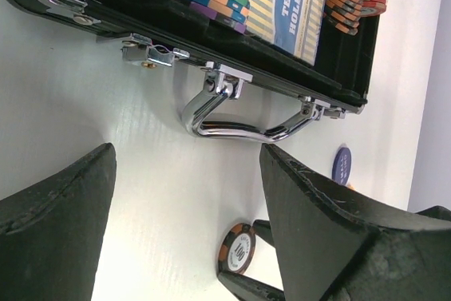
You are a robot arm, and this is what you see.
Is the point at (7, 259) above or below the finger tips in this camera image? below
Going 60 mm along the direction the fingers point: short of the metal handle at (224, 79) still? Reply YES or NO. NO
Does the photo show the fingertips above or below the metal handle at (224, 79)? below
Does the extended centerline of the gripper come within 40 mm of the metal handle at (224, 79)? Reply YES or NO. YES
